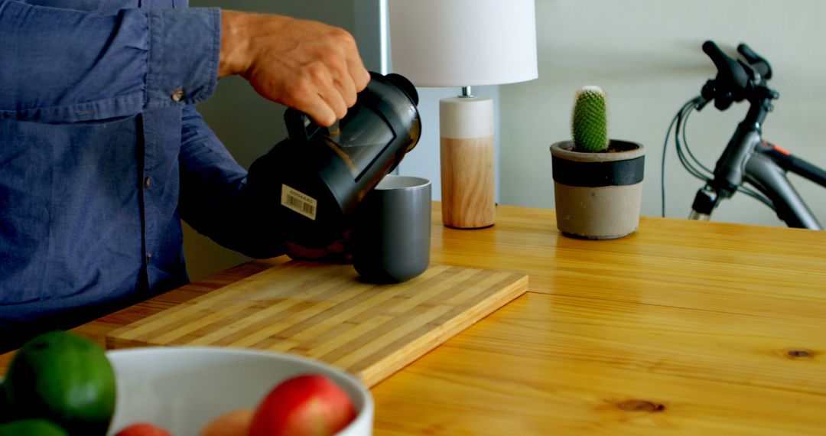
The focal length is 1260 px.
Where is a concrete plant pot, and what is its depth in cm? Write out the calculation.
Position in the image: (598, 189)
Edge pixels: (586, 238), (612, 139)
Apparent span = sqrt((612 - 586)**2 + (238 - 139)**2) = 102 px
Actual span ~ 11.2 cm
Depth = focal length * actual span / apparent span = 1260 * 11.2 / 102 = 138.4 cm
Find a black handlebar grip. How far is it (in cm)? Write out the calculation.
Position in the image: (726, 66)
Edge pixels: (704, 42), (745, 89)
Apparent span = sqrt((745 - 704)**2 + (89 - 42)**2) = 62 px
Actual span ~ 10.4 cm
Depth = focal length * actual span / apparent span = 1260 * 10.4 / 62 = 211.4 cm
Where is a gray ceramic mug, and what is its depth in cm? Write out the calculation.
Position in the image: (392, 230)
Edge pixels: (380, 282), (406, 176)
Apparent span = sqrt((406 - 380)**2 + (282 - 176)**2) = 109 px
Actual span ~ 10.1 cm
Depth = focal length * actual span / apparent span = 1260 * 10.1 / 109 = 116.8 cm
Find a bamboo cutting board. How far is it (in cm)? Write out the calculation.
Position in the image: (330, 314)
Edge pixels: (109, 334), (525, 288)
Apparent span = sqrt((525 - 109)**2 + (334 - 288)**2) = 419 px
Actual span ~ 36.1 cm
Depth = focal length * actual span / apparent span = 1260 * 36.1 / 419 = 108.6 cm
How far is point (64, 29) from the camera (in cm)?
100.7
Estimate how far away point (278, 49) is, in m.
1.041
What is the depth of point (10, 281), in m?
1.233
